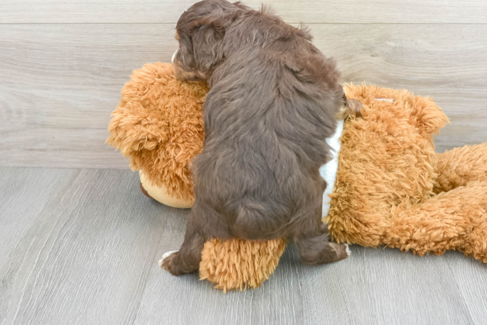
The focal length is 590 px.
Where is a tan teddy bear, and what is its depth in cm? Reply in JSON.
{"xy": [355, 177], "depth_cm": 67.9}
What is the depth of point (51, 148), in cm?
88.3
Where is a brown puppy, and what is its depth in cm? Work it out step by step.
Pixel: (257, 131)
Edges: (249, 9), (265, 238)
Span in pixels = √((265 - 249)² + (238 - 9)²) = 230 px
Actual span ≈ 23.7 cm
Depth = focal length × actual span / span in pixels = 590 × 23.7 / 230 = 60.8 cm
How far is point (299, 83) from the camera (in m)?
0.61
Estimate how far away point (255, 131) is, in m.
0.59
